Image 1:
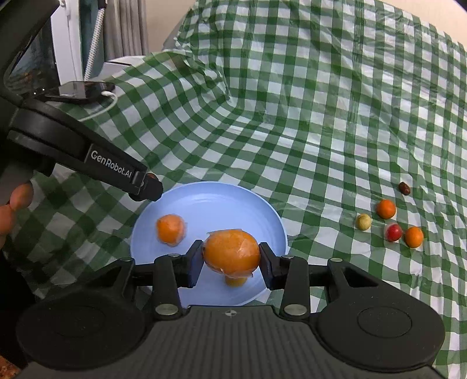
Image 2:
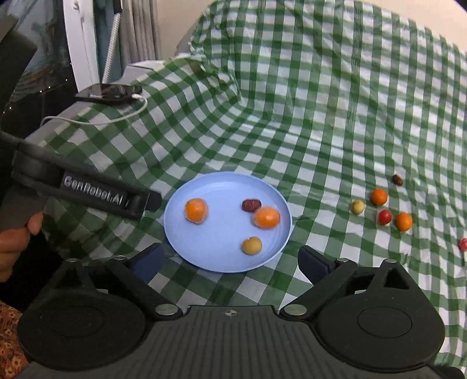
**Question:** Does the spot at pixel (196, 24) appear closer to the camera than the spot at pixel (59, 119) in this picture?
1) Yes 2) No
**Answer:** 2) No

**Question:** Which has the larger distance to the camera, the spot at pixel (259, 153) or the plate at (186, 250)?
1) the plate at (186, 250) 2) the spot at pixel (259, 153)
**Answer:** 2) the spot at pixel (259, 153)

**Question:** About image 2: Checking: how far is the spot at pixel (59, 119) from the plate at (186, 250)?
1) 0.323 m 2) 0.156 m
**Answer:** 1) 0.323 m

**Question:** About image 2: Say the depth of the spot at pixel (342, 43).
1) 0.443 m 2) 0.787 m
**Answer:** 1) 0.443 m

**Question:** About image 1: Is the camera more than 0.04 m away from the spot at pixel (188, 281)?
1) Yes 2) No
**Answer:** 1) Yes

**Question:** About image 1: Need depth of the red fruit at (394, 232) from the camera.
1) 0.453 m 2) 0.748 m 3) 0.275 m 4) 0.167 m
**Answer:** 3) 0.275 m

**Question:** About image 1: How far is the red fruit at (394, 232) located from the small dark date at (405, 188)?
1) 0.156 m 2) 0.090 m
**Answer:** 1) 0.156 m

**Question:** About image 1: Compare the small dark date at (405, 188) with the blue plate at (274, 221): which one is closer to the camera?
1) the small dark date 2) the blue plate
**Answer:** 2) the blue plate

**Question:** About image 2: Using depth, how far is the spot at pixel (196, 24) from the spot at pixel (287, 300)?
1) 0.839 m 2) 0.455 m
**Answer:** 1) 0.839 m

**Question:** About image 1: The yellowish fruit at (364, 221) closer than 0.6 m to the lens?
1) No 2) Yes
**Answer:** 2) Yes

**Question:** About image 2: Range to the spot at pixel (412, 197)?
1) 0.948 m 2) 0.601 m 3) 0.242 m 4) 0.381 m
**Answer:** 4) 0.381 m

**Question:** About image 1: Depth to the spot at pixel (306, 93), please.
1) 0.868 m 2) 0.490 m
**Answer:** 2) 0.490 m

